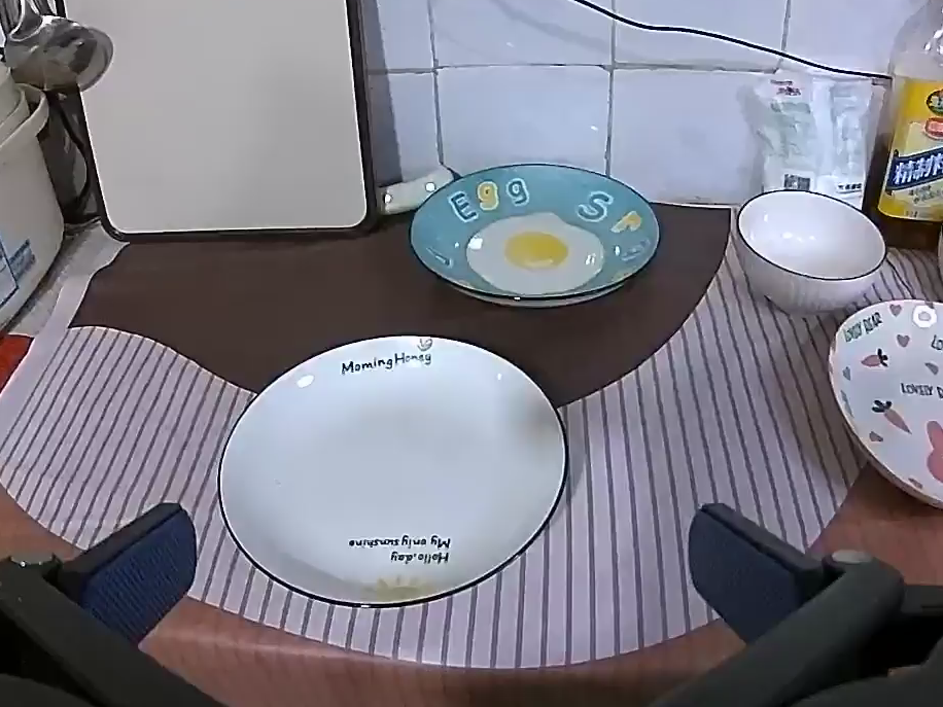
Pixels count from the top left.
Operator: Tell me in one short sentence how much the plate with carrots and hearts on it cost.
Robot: The photo doesn't show what that plate cost, so I can't tell.
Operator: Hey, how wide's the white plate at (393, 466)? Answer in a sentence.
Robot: The real-world width of the white plate at (393, 466) is close to 20.4 centimetres.
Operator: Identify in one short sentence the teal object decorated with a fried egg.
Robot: It is a shallow round dish or plate.
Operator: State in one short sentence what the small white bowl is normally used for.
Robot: It is normally used for holding food such as rice or soup.
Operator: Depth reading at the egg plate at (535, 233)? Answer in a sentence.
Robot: From where the picture was taken, the egg plate at (535, 233) is about 64.7 centimetres away.
